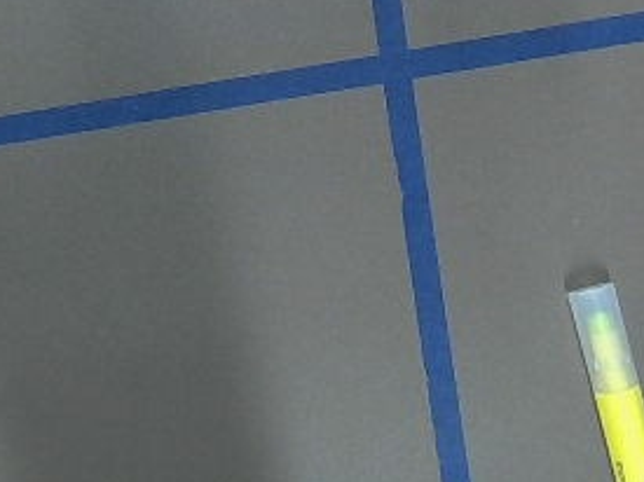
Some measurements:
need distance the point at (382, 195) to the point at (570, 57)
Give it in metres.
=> approx. 0.079 m
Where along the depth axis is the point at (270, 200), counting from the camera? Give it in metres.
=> approx. 0.379 m
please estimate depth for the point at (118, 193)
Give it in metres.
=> approx. 0.382 m
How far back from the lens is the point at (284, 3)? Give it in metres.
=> approx. 0.377 m
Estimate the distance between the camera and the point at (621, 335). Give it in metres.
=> approx. 0.371 m
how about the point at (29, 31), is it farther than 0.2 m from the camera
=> yes
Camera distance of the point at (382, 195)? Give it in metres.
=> approx. 0.377 m
